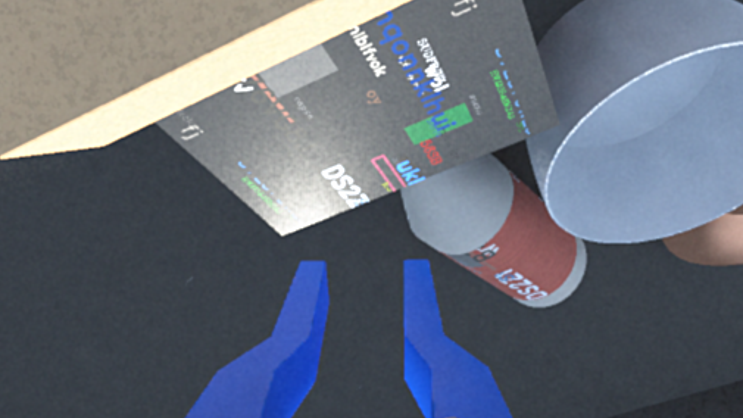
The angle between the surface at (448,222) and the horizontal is 30 deg.
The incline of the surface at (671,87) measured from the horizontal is 0 deg.
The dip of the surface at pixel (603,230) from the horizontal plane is 89 deg.
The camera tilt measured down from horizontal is 39 deg.
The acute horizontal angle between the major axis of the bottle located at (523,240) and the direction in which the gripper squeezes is 51 deg.
